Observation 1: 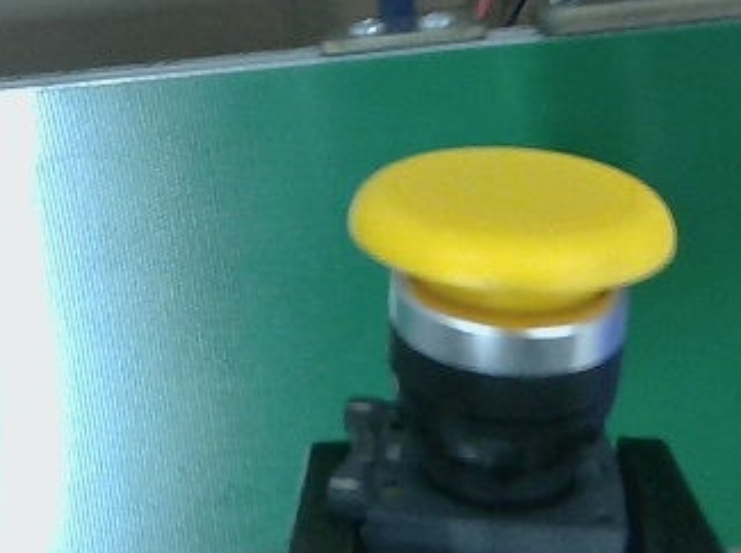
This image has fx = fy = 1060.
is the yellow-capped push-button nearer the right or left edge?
right
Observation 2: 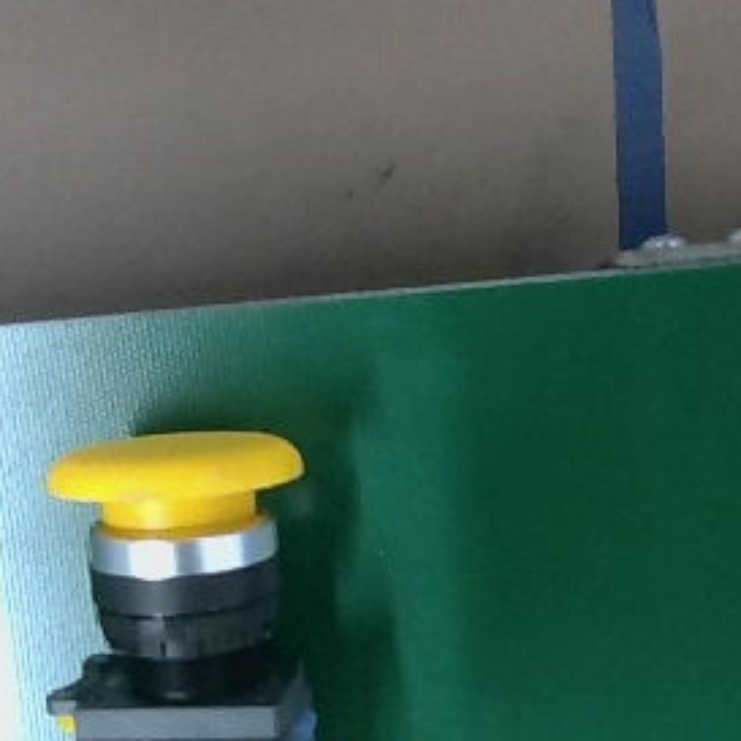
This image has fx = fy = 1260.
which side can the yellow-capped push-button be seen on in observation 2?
left
